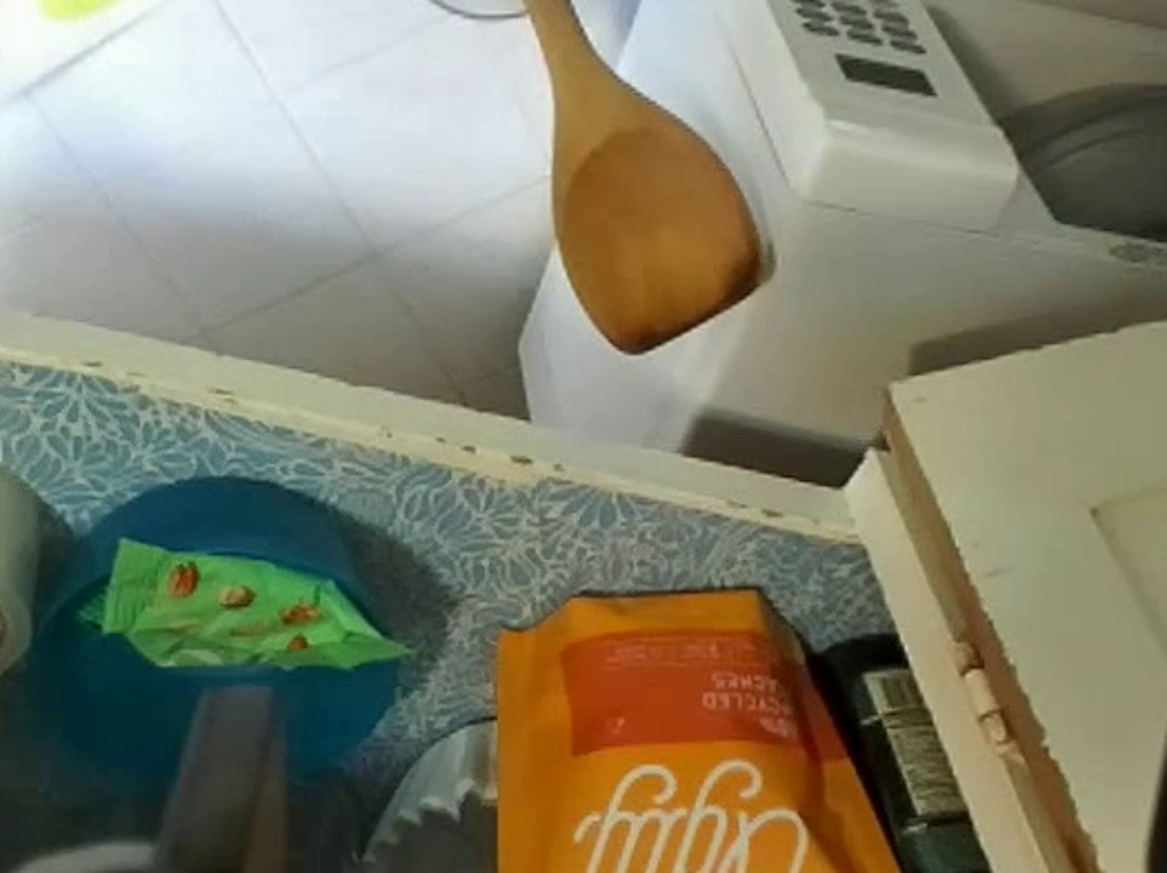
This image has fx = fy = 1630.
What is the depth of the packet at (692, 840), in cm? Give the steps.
True size ≈ 12.7 cm
Opposite edges: (498, 860), (877, 822)
Size in the image = √((877 - 498)² + (860 - 822)²) = 381 px
Depth = focal length · true size / size in the image = 1630 · 12.7 / 381 = 54.3 cm
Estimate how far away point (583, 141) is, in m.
0.60
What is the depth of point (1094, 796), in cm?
43.1
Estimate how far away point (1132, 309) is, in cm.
63.2
